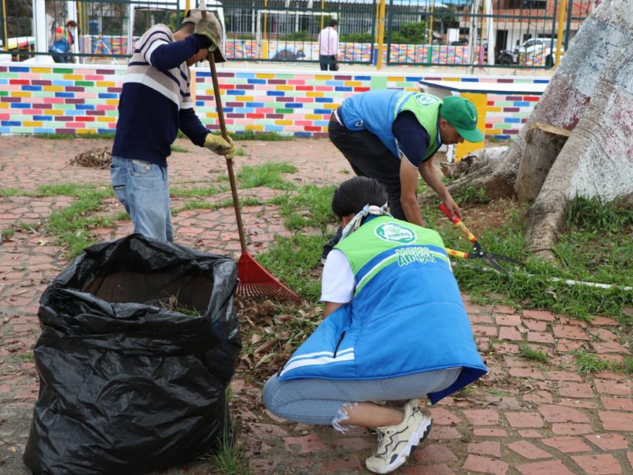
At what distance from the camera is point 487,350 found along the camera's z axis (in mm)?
4058

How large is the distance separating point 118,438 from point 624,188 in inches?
164

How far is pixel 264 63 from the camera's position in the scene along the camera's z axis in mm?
11126

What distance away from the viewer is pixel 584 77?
5983 millimetres

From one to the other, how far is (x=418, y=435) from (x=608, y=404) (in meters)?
1.12

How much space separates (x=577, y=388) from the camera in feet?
12.1

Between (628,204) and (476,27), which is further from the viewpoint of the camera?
(476,27)

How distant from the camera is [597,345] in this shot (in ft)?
13.5

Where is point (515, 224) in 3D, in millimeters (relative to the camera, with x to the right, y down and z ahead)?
(1387, -88, 5550)

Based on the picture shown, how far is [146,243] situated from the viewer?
339 cm

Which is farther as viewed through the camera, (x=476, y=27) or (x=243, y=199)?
(x=476, y=27)

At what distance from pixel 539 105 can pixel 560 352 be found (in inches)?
113

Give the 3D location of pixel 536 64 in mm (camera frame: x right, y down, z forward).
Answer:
(3227, -2540, 11669)

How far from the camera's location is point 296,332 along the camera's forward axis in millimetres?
4129

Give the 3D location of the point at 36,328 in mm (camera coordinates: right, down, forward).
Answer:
(-1488, 487, 4232)

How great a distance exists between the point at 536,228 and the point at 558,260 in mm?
382

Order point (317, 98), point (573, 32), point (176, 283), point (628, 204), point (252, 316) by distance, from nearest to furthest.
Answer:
point (176, 283)
point (252, 316)
point (628, 204)
point (317, 98)
point (573, 32)

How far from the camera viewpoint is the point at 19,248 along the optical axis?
18.1 ft

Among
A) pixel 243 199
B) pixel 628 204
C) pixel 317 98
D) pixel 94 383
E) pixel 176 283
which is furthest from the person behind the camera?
pixel 317 98

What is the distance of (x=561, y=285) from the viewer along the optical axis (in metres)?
4.61

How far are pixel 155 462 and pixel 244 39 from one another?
865 centimetres

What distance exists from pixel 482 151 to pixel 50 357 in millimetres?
5150

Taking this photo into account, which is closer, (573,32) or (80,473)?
(80,473)
